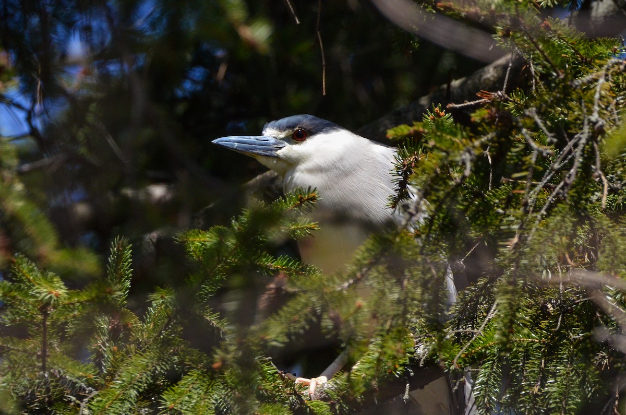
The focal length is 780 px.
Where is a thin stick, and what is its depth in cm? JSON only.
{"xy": [322, 64], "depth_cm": 83.6}
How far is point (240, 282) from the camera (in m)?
0.561
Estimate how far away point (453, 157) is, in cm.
50.1
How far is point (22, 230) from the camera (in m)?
0.622
